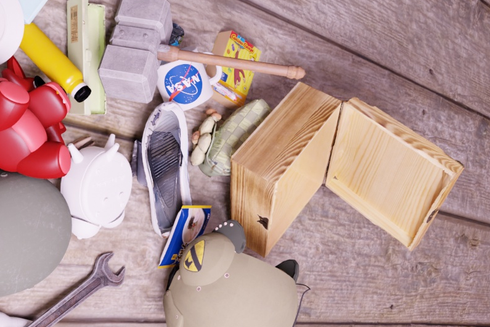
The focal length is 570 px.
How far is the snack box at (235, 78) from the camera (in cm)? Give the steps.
Opposite edges: (240, 35), (218, 102)
Real size ≈ 14.1 cm
Apparent size = √((240 − 218)² + (102 − 35)²) = 71 px
Distance = focal length × real size ÷ apparent size = 570 × 14.1 ÷ 71 = 113.2 cm
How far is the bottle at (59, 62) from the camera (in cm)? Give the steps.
Opposite edges: (23, 31), (88, 97)
Real size ≈ 14.2 cm
Apparent size = √((88 − 23)² + (97 − 31)²) = 93 px
Distance = focal length × real size ÷ apparent size = 570 × 14.2 ÷ 93 = 87.0 cm
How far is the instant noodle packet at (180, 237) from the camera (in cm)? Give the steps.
Opposite edges: (196, 205), (170, 267)
Real size ≈ 12.9 cm
Apparent size = √((196 − 170)² + (267 − 205)²) = 67 px
Distance = focal length × real size ÷ apparent size = 570 × 12.9 ÷ 67 = 109.7 cm
